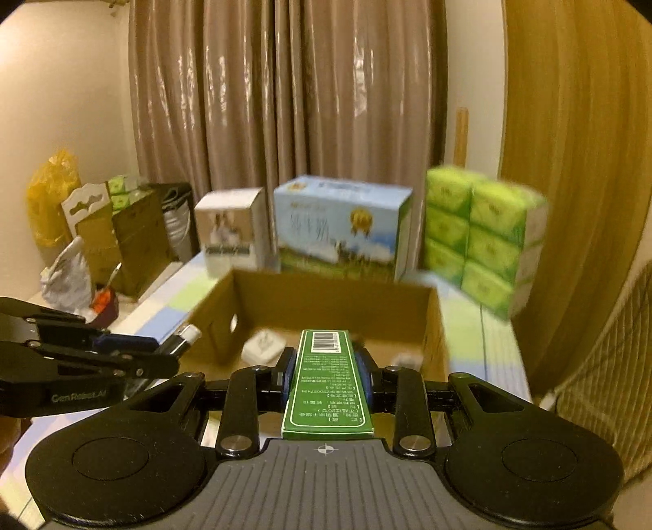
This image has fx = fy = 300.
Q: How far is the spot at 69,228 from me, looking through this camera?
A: 1052 mm
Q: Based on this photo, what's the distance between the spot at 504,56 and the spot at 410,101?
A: 847 mm
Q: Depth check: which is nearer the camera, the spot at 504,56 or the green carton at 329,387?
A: the green carton at 329,387
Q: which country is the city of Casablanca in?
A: Morocco
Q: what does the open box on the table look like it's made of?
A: It looks like brown cardboard.
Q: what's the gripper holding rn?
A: It's holding a small green box with white text and a barcode on one end.
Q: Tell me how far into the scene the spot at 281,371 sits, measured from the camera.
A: 103 mm
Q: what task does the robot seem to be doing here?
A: It seems to be putting items into the open box on the table, or taking them out.
